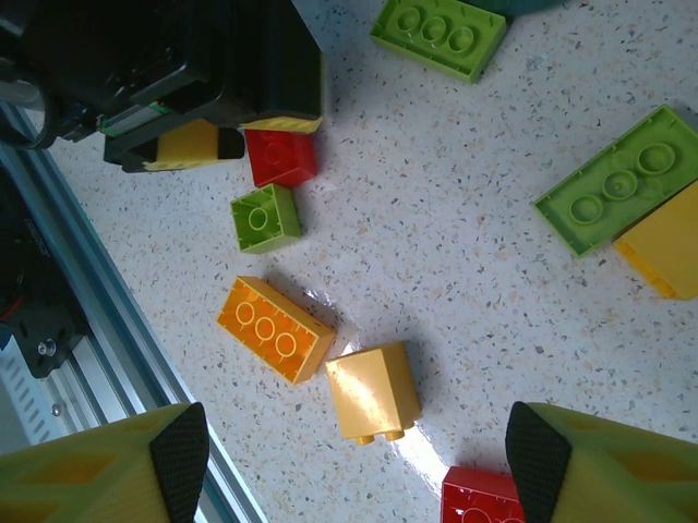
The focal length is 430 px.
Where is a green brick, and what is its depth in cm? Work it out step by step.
Pixel: (265, 217)
Edges: (236, 226), (294, 211)
Size in pixels = sqrt((294 - 236)**2 + (226 - 211)**2) = 60 px
Actual size ~ 3.5 cm
Distance = focal length * actual size / size in pixels = 430 * 3.5 / 60 = 25.1 cm
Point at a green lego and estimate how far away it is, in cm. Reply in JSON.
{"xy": [650, 162], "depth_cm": 17.6}
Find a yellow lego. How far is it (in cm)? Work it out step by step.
Pixel: (372, 386)
Edges: (363, 351), (385, 437)
Size in pixels = sqrt((385 - 363)**2 + (437 - 351)**2) = 89 px
Actual size ~ 4.0 cm
Distance = focal length * actual size / size in pixels = 430 * 4.0 / 89 = 19.3 cm
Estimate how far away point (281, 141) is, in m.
0.24
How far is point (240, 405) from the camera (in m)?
0.27
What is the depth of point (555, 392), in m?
0.20
